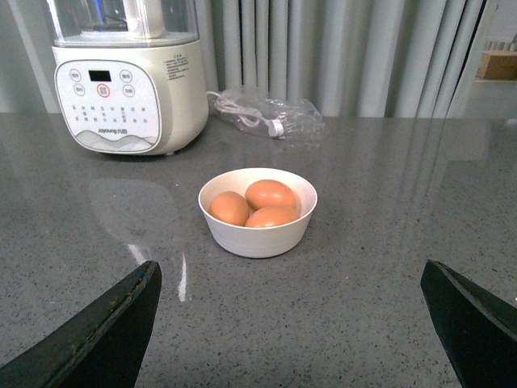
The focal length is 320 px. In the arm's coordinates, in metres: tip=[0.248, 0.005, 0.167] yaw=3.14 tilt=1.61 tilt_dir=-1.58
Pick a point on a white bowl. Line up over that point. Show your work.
White bowl: at (257, 242)
Spot straight below the gripper: below the image
Error right in the image ≈ -0.012 m
Error up in the image ≈ 0.157 m
Image right, in the arm's axes = (cos(yaw), sin(yaw)) = (cos(3.14), sin(3.14)) = (-1.000, 0.002)
Image up, in the arm's axes = (-sin(yaw), cos(yaw)) = (-0.002, -1.000)
Move = error right · image right + error up · image up = -0.012 · (-1.000, 0.002) + 0.157 · (-0.002, -1.000) = (0.012, -0.157) m
New position = tip + move = (0.248, 0.005) + (0.012, -0.157) = (0.260, -0.152) m
Distance to move = √(0.012² + (-0.157)²) = 0.157 m
Lined up to begin with (within 0.02 m)? 0.157 ≥ 0.02, so no
